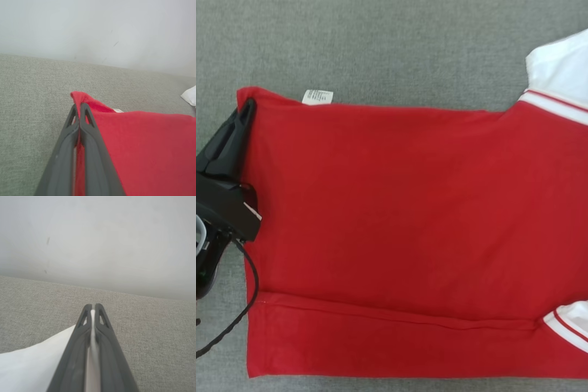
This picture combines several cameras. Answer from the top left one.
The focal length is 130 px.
What depth would a depth sensor at the camera report for the pale wall at pixel [67, 27]? approximately 36.4 cm
closer to camera: the spot at pixel [168, 139] or the spot at pixel [84, 22]? the spot at pixel [168, 139]
distance camera the spot at pixel [119, 146] approximately 15.6 cm
Is it the case that the spot at pixel [27, 74] is closer to the camera than the spot at pixel [64, 76]? yes
I want to know how far the pale wall at pixel [67, 27] is from the spot at pixel [168, 139]. approximately 35.8 cm
Does the camera see the spot at pixel [182, 158] at a greater distance than the spot at pixel [50, 46]? no
Give the 3D distance separating the spot at pixel [64, 76] and the spot at pixel [27, 74]. approximately 6.1 cm
